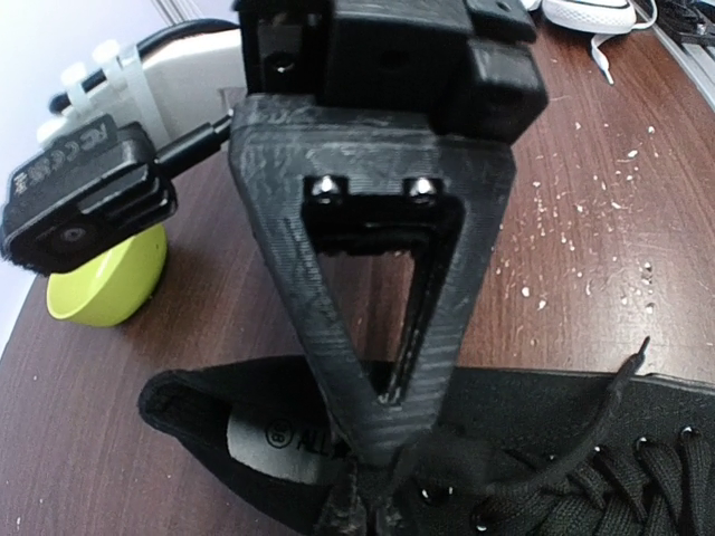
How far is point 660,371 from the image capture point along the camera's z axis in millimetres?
125

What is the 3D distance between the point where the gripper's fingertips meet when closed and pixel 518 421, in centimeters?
5.2

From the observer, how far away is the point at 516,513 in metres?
0.081

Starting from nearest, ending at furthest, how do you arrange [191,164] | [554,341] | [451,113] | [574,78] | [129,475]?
[451,113], [191,164], [554,341], [129,475], [574,78]

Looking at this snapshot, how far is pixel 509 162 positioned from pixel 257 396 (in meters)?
0.104

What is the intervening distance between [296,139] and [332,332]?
0.135 feet

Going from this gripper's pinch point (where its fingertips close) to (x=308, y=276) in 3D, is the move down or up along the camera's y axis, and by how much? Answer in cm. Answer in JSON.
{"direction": "up", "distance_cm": 5.4}

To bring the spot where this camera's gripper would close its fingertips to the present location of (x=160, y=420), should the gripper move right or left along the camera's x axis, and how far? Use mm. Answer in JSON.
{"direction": "left", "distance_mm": 70}

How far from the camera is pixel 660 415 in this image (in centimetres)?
9.2

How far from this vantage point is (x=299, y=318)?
77 millimetres

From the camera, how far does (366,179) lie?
7.6 centimetres

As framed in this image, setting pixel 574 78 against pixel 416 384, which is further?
pixel 574 78

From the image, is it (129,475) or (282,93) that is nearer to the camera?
(282,93)

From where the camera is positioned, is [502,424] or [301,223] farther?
[502,424]

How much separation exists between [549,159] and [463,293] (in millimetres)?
161

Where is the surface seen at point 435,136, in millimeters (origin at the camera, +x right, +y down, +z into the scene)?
(15, -32, 79)

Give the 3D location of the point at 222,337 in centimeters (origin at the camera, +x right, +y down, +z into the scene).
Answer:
(-8.4, 3.4, 20.5)

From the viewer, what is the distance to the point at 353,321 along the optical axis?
184 millimetres

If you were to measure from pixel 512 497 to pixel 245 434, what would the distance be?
0.358ft

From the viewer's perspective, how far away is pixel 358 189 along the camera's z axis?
3.00 inches

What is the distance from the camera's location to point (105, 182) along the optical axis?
0.242ft

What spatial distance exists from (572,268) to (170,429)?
182 millimetres

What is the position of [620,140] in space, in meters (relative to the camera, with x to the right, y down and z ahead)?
(0.159, -0.088, 0.189)

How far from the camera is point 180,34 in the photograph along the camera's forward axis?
0.076 metres

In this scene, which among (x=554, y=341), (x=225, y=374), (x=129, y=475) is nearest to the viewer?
(x=225, y=374)

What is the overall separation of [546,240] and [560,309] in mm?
38

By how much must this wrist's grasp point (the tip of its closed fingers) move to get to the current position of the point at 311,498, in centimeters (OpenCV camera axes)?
(-1.8, 1.3, 0.6)
